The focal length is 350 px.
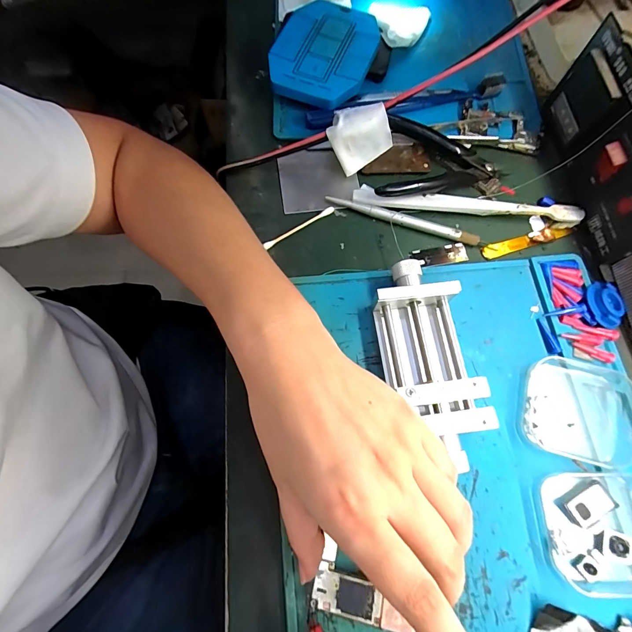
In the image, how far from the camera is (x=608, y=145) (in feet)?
0.797

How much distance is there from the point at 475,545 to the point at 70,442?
308 millimetres

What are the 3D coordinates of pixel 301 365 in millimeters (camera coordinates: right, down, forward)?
(-7, 25, 176)

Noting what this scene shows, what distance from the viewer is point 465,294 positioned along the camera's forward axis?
0.868ft

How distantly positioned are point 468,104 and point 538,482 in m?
0.312

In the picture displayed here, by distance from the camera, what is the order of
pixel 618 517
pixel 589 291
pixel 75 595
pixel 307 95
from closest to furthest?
1. pixel 618 517
2. pixel 589 291
3. pixel 307 95
4. pixel 75 595

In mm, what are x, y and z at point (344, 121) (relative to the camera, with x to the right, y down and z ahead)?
(22, -150, 266)

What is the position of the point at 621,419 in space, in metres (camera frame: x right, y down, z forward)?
(0.205, 0.070, 0.232)

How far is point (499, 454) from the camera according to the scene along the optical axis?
22.9 cm

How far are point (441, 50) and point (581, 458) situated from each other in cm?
38.6

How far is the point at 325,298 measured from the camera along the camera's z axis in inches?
10.31

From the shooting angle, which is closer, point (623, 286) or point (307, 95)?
point (623, 286)

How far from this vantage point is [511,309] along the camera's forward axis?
0.861 feet

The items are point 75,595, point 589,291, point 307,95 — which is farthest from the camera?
point 75,595

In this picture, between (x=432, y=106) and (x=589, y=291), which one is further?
(x=432, y=106)

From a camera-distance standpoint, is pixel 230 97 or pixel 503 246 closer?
pixel 503 246

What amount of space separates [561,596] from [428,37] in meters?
0.465

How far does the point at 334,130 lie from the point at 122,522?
413 millimetres

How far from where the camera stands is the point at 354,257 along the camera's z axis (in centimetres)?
27.7

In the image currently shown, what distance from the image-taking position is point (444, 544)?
16.0 cm

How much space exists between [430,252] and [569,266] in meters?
0.106

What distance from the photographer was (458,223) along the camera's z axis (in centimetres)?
28.6

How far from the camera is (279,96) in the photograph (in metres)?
0.314
